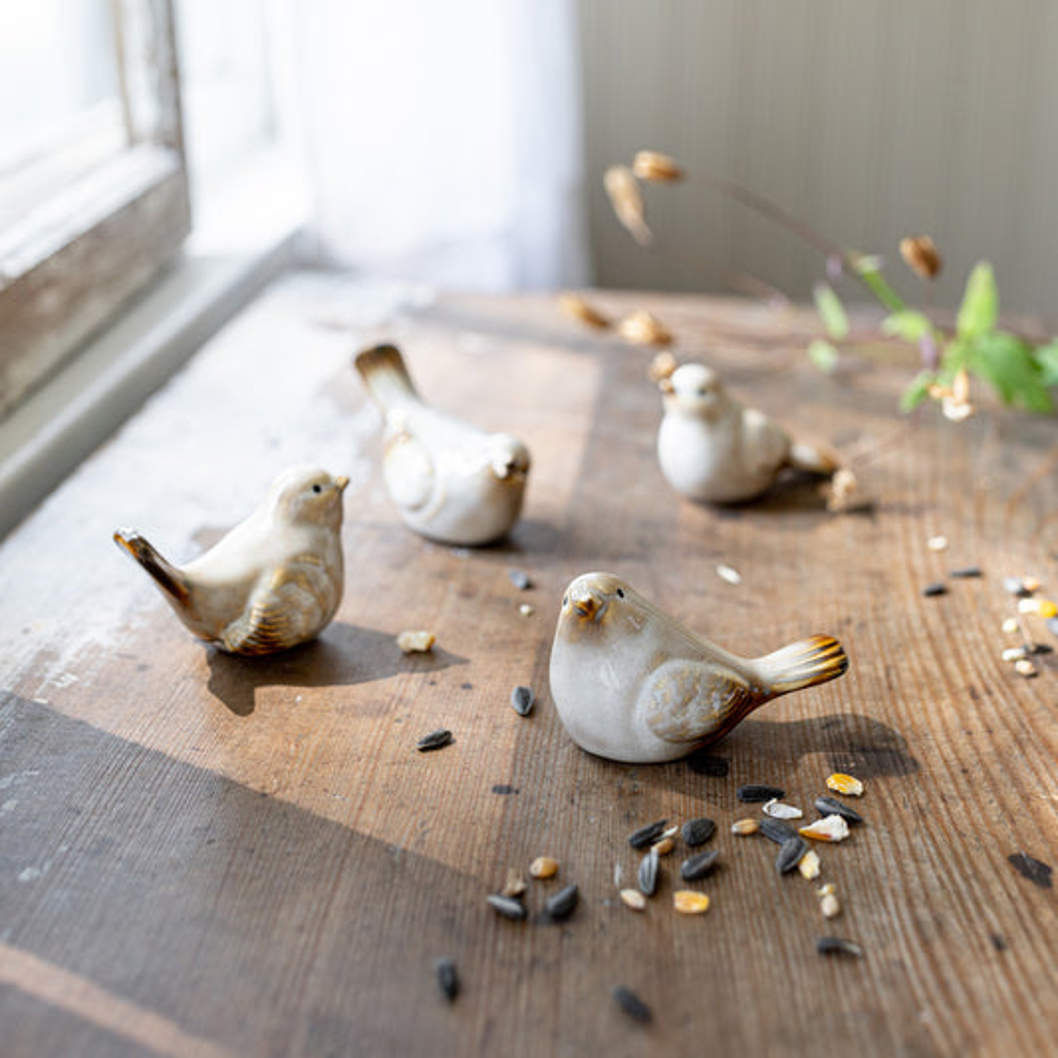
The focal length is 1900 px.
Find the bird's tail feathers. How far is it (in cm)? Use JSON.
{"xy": [804, 663], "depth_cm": 53.0}
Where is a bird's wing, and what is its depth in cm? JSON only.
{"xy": [693, 699], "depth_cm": 51.0}
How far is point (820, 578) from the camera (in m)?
0.626
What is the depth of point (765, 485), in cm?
67.7
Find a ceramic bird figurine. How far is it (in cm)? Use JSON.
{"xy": [661, 673], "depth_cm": 51.1}
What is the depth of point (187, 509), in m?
0.652
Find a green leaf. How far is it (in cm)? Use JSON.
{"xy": [1011, 370], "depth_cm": 72.9}
